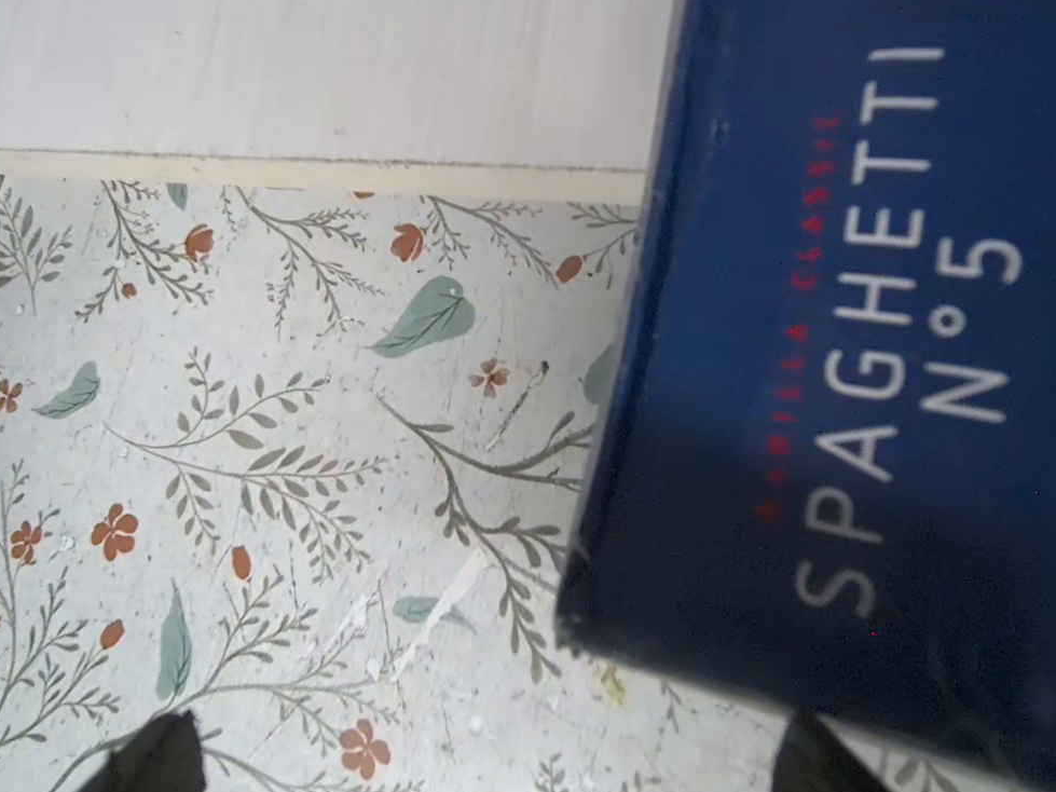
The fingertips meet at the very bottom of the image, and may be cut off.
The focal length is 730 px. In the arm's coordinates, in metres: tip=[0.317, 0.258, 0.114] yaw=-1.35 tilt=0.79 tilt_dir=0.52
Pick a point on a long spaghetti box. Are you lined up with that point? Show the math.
Long spaghetti box: at (899, 339)
Spot straight below the gripper: (589, 661)
Gap right in the image ~ 0.055 m
Gap up in the image ~ 0.047 m
Image right, in the arm's axes = (cos(yaw), sin(yaw)) = (cos(-1.35), sin(-1.35)) = (0.219, -0.976)
Image up, in the arm's axes = (-sin(yaw), cos(yaw)) = (0.976, 0.219)
Move = gap right * image right + gap up * image up = 0.055 * (0.219, -0.976) + 0.047 * (0.976, 0.219) = (0.058, -0.043) m
Target = tip + move = (0.317, 0.258) + (0.058, -0.043) = (0.375, 0.215) m
Distance to move = sqrt(0.058**2 + (-0.043)**2) = 0.072 m
Lined up (within 0.02 m)? 0.072 >= 0.02, so no
